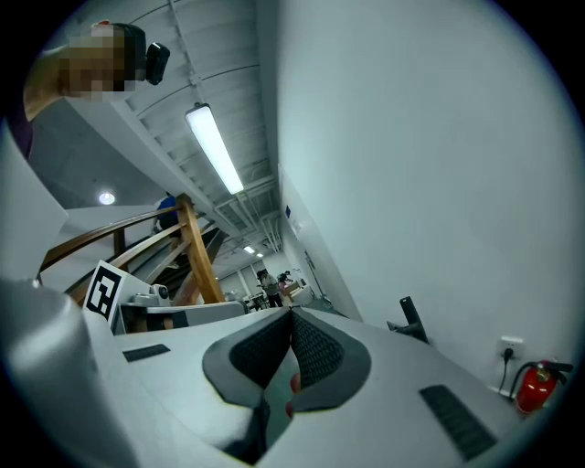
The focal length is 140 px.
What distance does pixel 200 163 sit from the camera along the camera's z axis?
140.4cm

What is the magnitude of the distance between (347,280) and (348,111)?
4.108ft

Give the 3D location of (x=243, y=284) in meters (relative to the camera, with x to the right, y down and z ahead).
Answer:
(-1.596, 1.581, 4.162)

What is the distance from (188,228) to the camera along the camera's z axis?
1.298 meters

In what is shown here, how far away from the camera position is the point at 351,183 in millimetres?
657

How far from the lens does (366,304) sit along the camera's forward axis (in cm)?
103.6

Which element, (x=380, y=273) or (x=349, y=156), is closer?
(x=349, y=156)

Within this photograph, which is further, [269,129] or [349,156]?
[269,129]

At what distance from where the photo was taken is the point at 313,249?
1.798 metres

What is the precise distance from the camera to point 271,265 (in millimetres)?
4285

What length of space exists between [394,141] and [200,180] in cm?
211.6

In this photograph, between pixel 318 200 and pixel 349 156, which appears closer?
pixel 349 156

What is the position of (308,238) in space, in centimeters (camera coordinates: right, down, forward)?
(19.8, 3.3, 178.2)

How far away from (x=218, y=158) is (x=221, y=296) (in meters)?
1.393

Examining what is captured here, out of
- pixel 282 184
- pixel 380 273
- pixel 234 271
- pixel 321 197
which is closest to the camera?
pixel 380 273

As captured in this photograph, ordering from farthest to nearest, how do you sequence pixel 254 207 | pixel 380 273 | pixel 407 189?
pixel 254 207, pixel 380 273, pixel 407 189

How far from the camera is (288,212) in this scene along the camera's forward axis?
2.152 m

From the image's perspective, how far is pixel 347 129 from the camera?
0.494 metres

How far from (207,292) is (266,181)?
1.730 metres

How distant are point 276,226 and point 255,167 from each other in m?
1.801

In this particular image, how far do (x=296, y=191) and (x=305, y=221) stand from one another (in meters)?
0.369

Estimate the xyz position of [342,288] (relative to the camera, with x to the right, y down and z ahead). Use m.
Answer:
(0.544, 0.586, 1.431)

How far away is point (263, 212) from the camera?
2964mm
